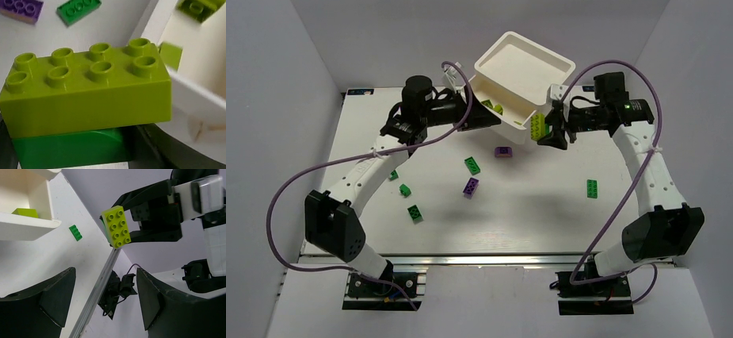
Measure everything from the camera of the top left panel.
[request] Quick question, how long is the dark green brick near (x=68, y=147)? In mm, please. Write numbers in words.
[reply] forty-six millimetres
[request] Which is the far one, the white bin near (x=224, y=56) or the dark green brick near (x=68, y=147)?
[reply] the white bin
